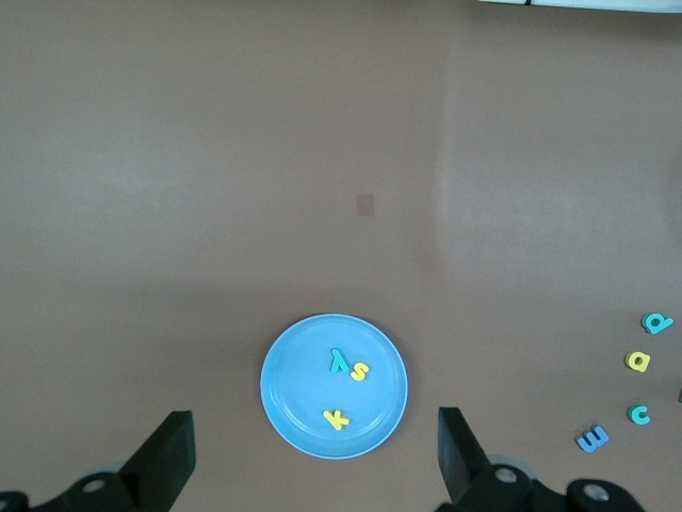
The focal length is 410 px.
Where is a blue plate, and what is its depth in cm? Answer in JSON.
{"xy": [288, 411], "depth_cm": 57.0}
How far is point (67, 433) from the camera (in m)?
0.60
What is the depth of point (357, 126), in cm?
55.5
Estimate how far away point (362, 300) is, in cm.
56.7
